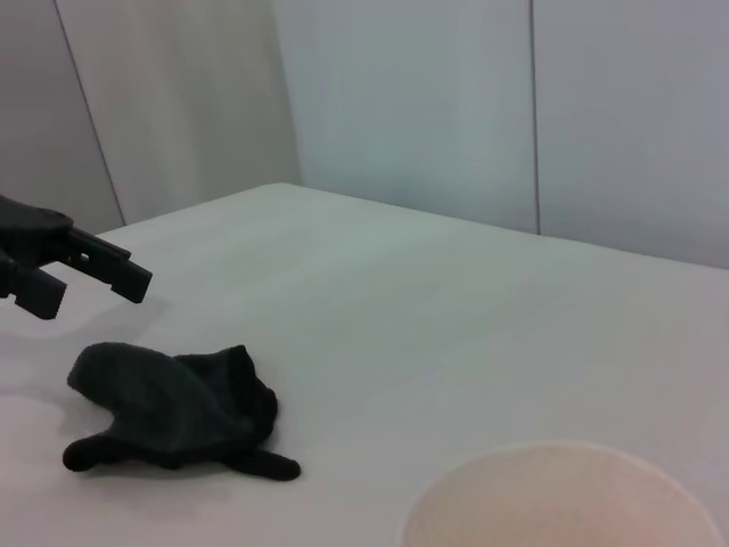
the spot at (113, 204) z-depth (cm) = 189
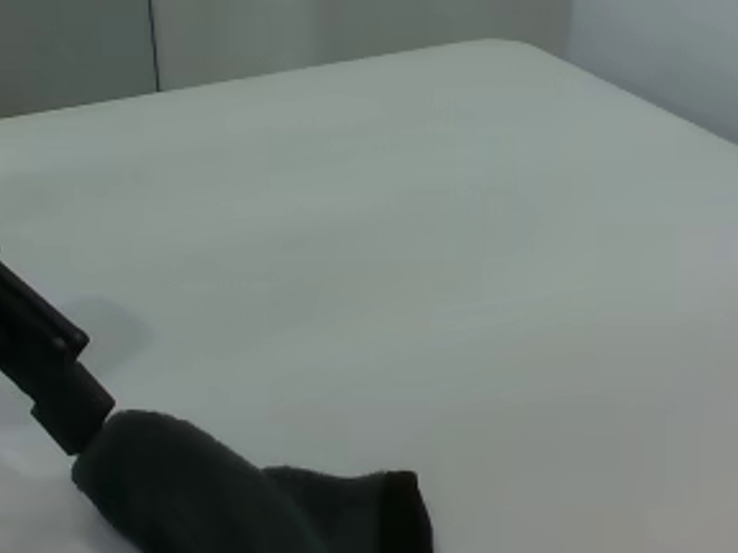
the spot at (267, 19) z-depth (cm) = 168
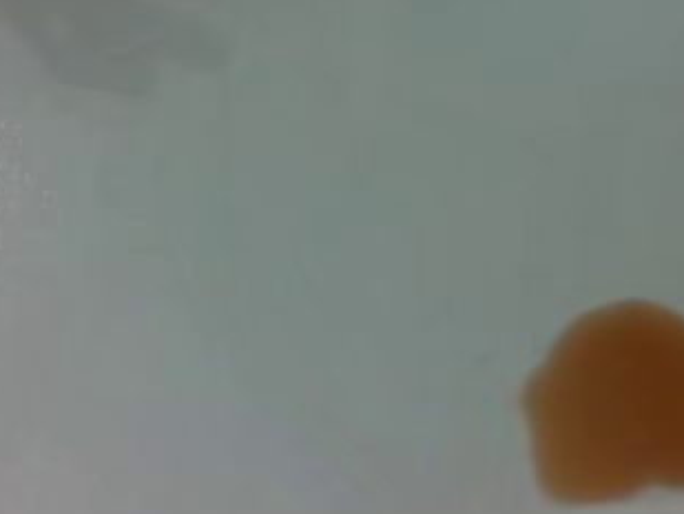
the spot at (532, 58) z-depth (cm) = 26
